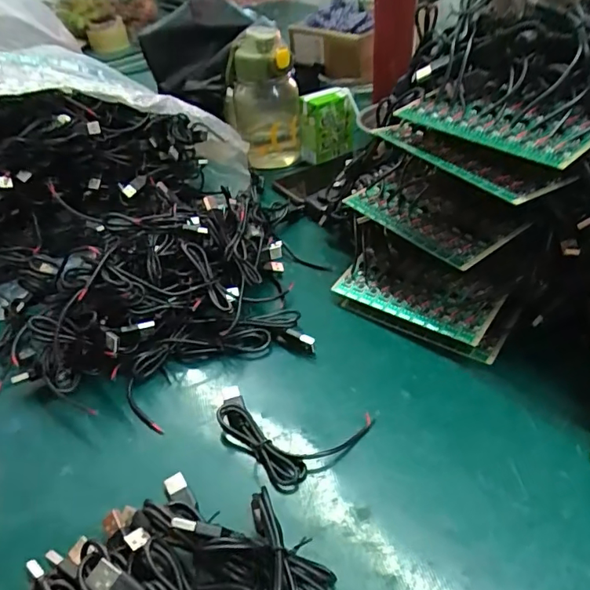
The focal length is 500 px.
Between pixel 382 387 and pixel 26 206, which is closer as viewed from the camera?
pixel 382 387

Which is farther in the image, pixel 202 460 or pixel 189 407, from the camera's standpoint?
pixel 189 407

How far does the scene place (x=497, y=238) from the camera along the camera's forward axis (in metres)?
0.411

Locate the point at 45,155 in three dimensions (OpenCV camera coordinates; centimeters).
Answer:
(-27.4, -15.3, 54.7)

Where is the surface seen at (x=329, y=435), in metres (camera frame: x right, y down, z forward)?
(0.025, 0.102, 0.365)

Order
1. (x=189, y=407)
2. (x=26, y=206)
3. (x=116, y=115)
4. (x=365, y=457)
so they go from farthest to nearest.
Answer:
(x=116, y=115)
(x=26, y=206)
(x=189, y=407)
(x=365, y=457)

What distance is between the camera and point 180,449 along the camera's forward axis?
35.7 cm

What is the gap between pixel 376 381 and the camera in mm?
399

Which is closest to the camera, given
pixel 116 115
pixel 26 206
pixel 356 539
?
pixel 356 539

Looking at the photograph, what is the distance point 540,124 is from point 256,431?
307 millimetres

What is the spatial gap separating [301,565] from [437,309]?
23.9 cm

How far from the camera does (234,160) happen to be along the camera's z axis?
0.632 m

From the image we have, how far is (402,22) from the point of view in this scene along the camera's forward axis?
77.7 cm

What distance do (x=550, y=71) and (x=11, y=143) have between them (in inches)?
19.93

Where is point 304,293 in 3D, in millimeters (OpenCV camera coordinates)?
(10, -1, 484)

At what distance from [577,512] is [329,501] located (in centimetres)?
15.5

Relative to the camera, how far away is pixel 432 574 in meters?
0.288

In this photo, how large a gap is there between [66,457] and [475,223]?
37.1 centimetres

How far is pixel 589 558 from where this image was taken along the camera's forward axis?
0.290 metres

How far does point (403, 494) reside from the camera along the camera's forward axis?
12.91 inches

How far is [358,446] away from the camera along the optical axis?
356 millimetres

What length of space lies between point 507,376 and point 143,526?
29.0 cm

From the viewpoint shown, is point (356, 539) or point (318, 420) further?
point (318, 420)
